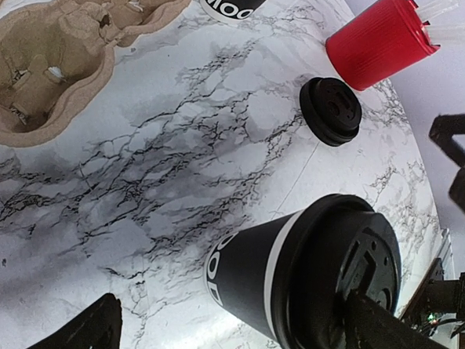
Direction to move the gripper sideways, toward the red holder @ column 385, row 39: right.
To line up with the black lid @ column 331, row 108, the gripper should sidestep right.
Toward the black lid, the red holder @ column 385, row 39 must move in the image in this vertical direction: down.
